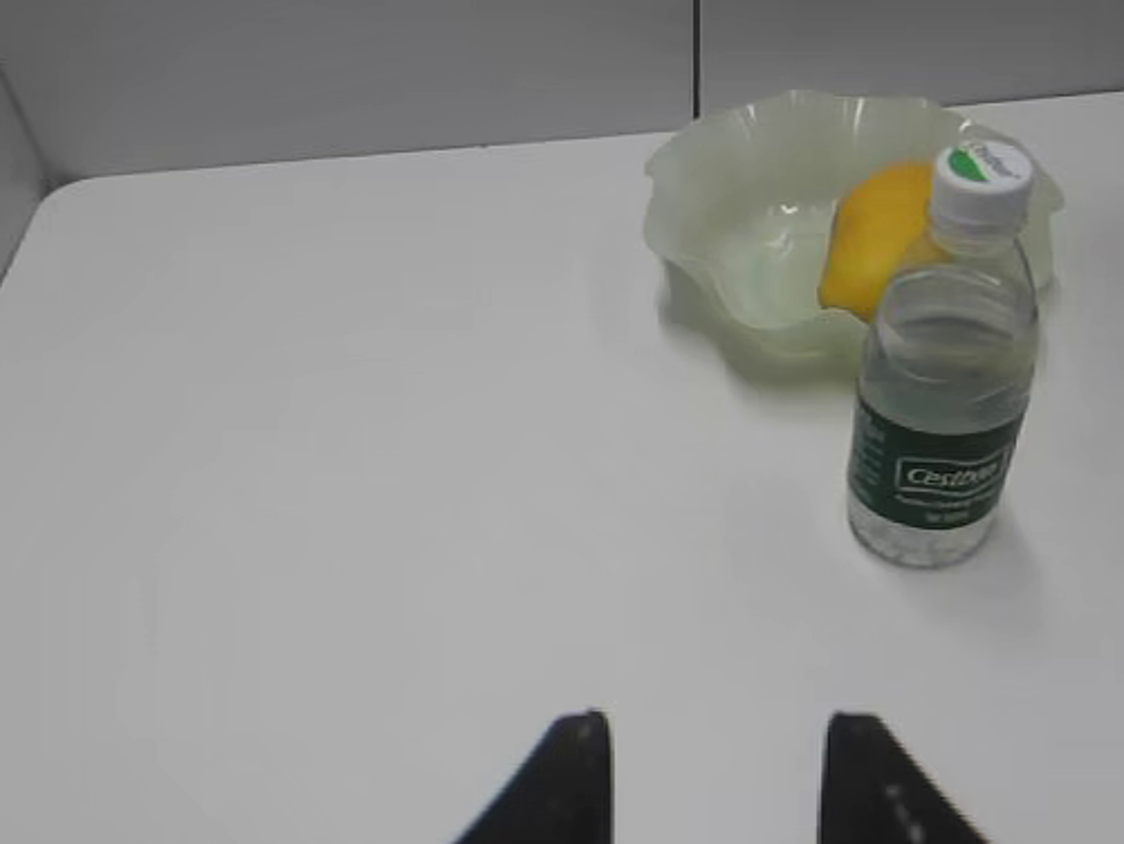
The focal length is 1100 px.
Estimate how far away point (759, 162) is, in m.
0.613
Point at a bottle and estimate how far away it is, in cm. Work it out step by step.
Position in the image: (950, 349)
Opposite edges: (868, 335), (1033, 371)
Size in the image = √((1033 − 868)² + (371 − 335)²) = 169 px
Physical size ≈ 5.8 cm
Distance = focal length × physical size / size in the image = 1100 × 5.8 / 169 = 37.8 cm
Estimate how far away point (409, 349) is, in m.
0.552
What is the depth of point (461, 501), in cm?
47.8
